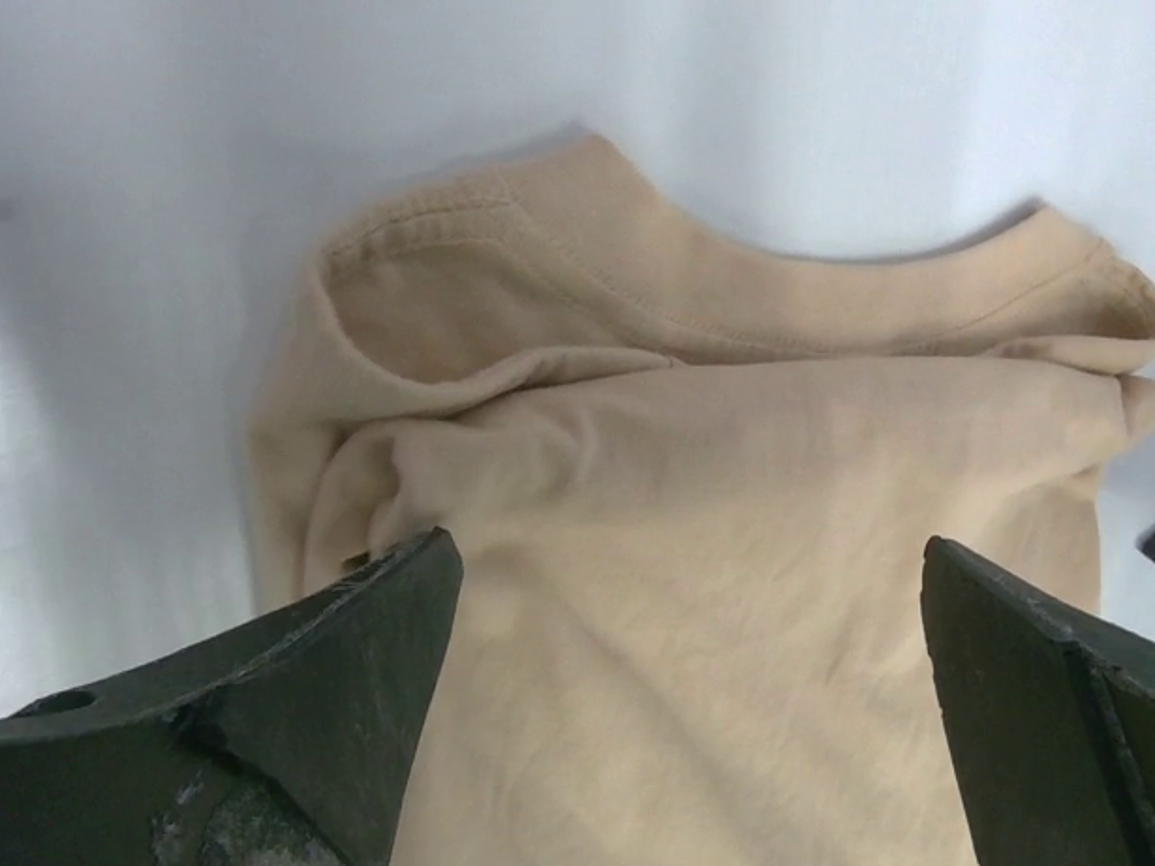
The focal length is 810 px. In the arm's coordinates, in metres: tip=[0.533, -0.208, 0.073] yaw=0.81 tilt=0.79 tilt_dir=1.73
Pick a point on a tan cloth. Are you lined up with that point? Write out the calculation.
Tan cloth: pixel (692, 421)
Going straight down, the gripper lands at: (623, 512)
Offset right in the image ≈ 0.017 m
Offset up in the image ≈ 0.017 m
Image right, in the arm's axes = (cos(yaw), sin(yaw)) = (cos(0.81), sin(0.81)) = (0.689, 0.724)
Image up, in the arm's axes = (-sin(yaw), cos(yaw)) = (-0.724, 0.689)
Move = offset right × image right + offset up × image up = 0.017 × (0.689, 0.724) + 0.017 × (-0.724, 0.689) = (-0.001, 0.024) m
Target = tip + move = (0.533, -0.208) + (-0.001, 0.024) = (0.532, -0.184) m
Length of the move = √((-0.001)² + 0.024²) = 0.024 m
Lined up (within 0.02 m)? 0.024 ≥ 0.02, so no
